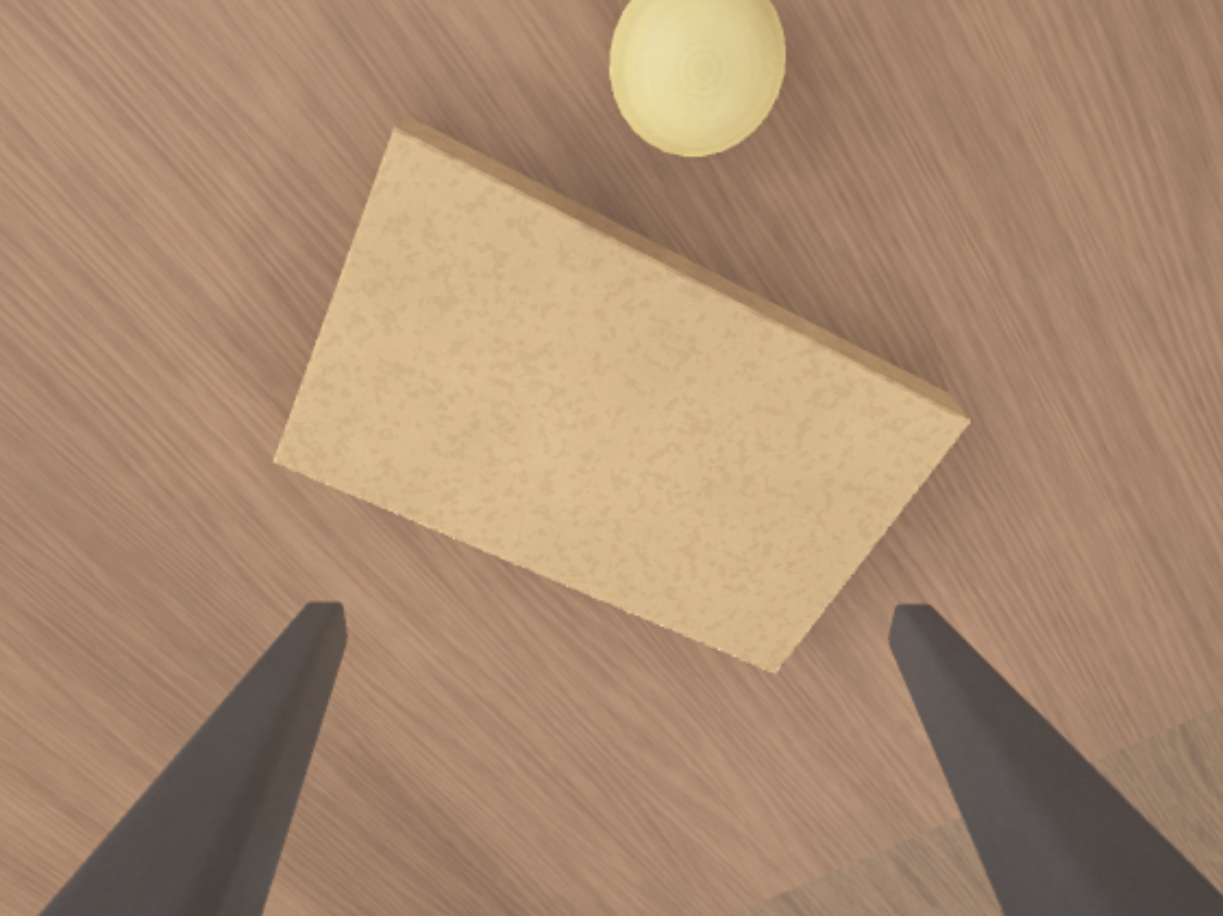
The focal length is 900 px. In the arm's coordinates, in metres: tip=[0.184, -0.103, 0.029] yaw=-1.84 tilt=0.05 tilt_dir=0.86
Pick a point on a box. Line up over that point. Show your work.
Box: at (603, 407)
Spot straight below the gripper: (620, 443)
Error right in the image ≈ -0.005 m
Error up in the image ≈ 0.010 m
Image right, in the arm's axes = (cos(yaw), sin(yaw)) = (cos(-1.84), sin(-1.84)) = (-0.266, -0.964)
Image up, in the arm's axes = (-sin(yaw), cos(yaw)) = (0.964, -0.266)
Move = error right · image right + error up · image up = -0.005 · (-0.266, -0.964) + 0.010 · (0.964, -0.266) = (0.011, 0.002) m
New position = tip + move = (0.184, -0.103) + (0.011, 0.002) = (0.195, -0.101) m
Distance to move = √(0.011² + 0.002²) = 0.011 m
Already lined up (within 0.02 m)? 0.011 < 0.02, so yes
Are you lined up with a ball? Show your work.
Ball: at (697, 59)
Spot straight below the gripper: (620, 443)
Error right in the image ≈ 0.012 m
Error up in the image ≈ 0.098 m
Image right, in the arm's axes = (cos(yaw), sin(yaw)) = (cos(-1.84), sin(-1.84)) = (-0.266, -0.964)
Image up, in the arm's axes = (-sin(yaw), cos(yaw)) = (0.964, -0.266)
Move = error right · image right + error up · image up = 0.012 · (-0.266, -0.964) + 0.098 · (0.964, -0.266) = (0.091, -0.038) m
New position = tip + move = (0.184, -0.103) + (0.091, -0.038) = (0.275, -0.141) m
Distance to move = √(0.091² + (-0.038)²) = 0.099 m
Lined up (within 0.02 m)? 0.099 ≥ 0.02, so no
